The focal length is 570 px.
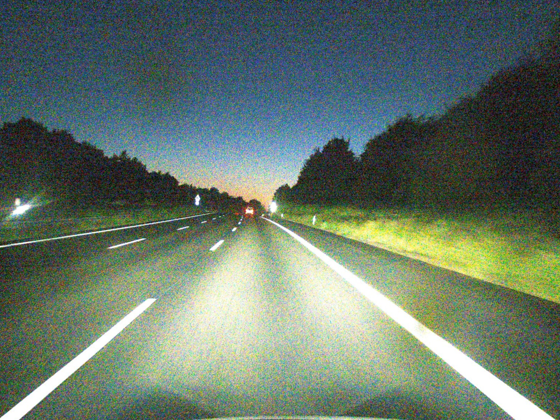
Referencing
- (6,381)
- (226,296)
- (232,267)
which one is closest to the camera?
(6,381)

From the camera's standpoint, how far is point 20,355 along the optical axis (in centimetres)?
586

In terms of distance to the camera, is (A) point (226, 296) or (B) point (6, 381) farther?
(A) point (226, 296)

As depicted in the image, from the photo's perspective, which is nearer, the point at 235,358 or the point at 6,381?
the point at 6,381

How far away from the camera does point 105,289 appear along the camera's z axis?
34.3 feet

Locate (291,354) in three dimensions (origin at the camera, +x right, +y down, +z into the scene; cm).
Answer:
(13, 146, 598)

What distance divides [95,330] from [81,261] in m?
9.29

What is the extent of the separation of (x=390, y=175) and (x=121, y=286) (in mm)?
36051

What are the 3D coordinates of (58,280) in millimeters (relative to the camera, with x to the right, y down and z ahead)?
(-4583, 1399, 11677)

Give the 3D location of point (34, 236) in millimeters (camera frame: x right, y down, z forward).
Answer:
(-11774, 1211, 27053)

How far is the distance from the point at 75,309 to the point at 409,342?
495cm

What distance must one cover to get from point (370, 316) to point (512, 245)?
737cm

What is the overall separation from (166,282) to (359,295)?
4.04m

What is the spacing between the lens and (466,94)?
5163 cm

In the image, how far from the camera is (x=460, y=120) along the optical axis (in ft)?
102

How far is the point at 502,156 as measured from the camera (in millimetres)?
22161

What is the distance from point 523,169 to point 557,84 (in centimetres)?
311

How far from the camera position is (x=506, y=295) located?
34.0ft

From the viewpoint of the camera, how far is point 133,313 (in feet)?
26.8

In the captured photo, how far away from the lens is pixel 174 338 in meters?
6.67

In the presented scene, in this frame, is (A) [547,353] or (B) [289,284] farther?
(B) [289,284]

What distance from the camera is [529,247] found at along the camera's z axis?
12454mm

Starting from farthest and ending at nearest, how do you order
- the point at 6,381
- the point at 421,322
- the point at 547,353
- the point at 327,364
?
1. the point at 421,322
2. the point at 547,353
3. the point at 327,364
4. the point at 6,381
